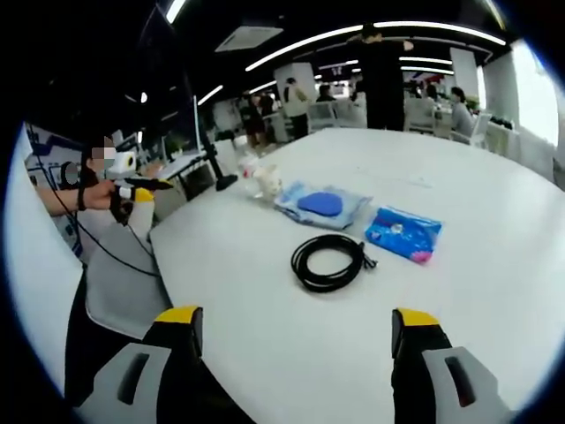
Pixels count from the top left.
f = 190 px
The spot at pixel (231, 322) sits 0.23 metres from the camera.
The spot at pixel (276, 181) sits 0.45 metres from the camera.
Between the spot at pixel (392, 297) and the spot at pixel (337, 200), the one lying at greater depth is the spot at pixel (337, 200).
